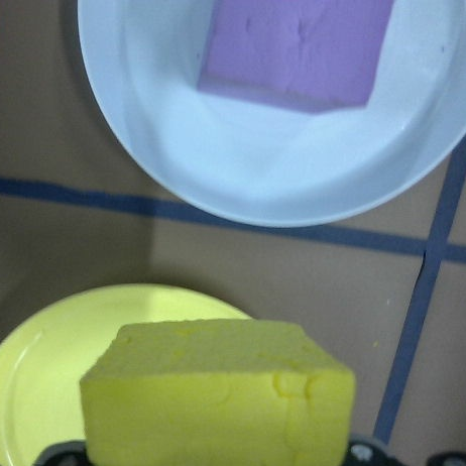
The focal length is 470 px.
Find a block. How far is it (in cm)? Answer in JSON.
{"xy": [206, 400], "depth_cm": 10.7}
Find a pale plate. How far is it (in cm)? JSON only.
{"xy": [253, 163], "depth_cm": 23.1}
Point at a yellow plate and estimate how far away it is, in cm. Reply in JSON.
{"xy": [24, 411], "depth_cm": 26.2}
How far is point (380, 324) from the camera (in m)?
0.252
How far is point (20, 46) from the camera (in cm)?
22.6
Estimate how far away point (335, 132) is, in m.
0.228
